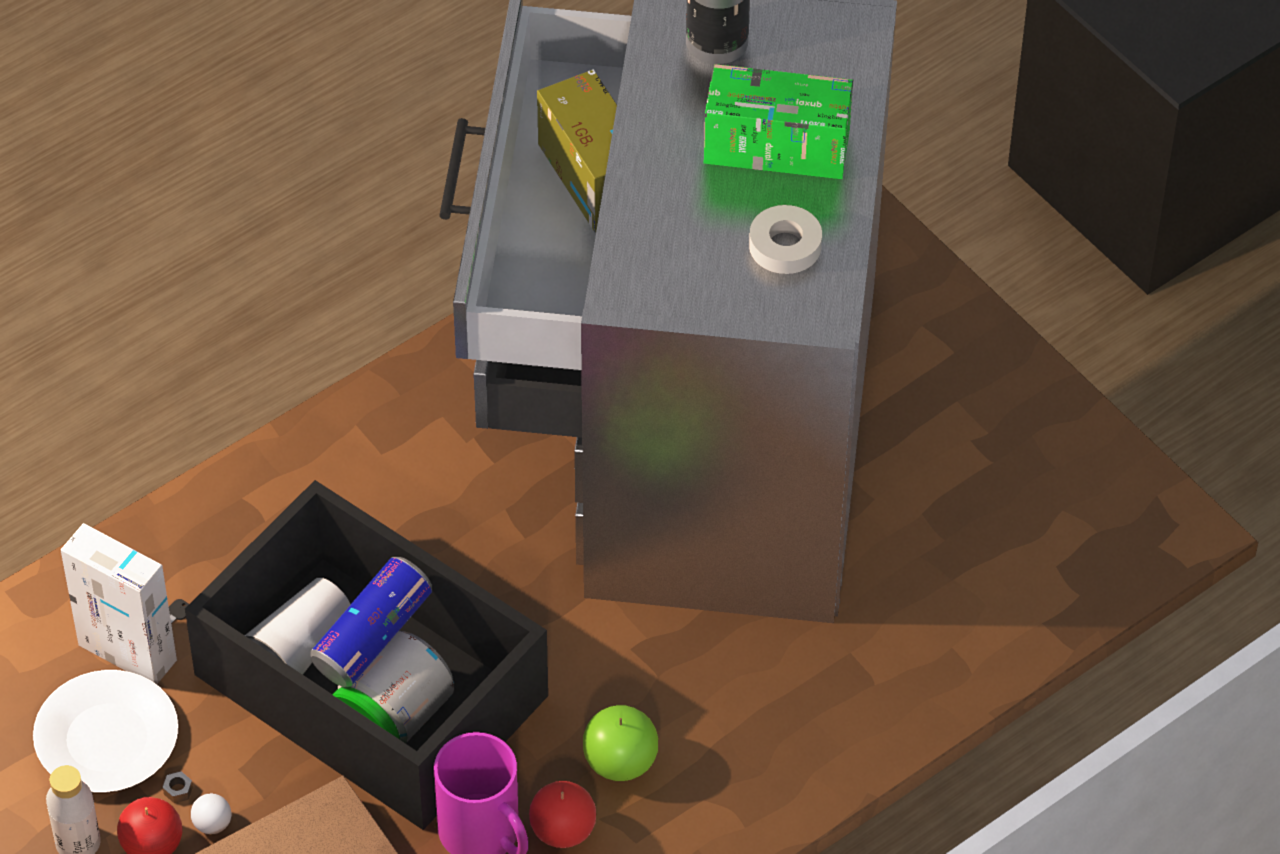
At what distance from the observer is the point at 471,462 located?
4.352 meters

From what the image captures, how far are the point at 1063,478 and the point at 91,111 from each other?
174.4 centimetres

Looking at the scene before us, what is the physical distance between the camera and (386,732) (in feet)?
13.154

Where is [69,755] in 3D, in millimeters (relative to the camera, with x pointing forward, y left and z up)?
(4127, 571, -329)

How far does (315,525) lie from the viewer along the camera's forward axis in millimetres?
4217

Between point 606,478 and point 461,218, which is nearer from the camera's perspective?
point 606,478

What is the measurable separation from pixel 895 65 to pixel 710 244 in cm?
170.2

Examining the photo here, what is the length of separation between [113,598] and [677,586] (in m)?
0.574

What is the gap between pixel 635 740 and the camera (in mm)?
4071

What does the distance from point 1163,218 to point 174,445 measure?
1.283m

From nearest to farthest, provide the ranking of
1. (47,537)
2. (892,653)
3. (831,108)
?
(831,108)
(892,653)
(47,537)

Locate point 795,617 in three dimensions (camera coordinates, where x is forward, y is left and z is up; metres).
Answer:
(4.232, -0.159, -0.195)

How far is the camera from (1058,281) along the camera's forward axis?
211.33 inches

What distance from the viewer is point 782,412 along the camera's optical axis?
395.6 cm

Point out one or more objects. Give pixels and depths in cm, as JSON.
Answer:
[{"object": "plate", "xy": [107, 729], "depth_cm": 414.7}, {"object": "ball", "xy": [211, 813], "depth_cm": 405.0}]

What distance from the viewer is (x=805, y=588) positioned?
4.188 metres

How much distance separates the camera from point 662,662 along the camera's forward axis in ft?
13.789

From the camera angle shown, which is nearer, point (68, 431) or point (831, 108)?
point (831, 108)
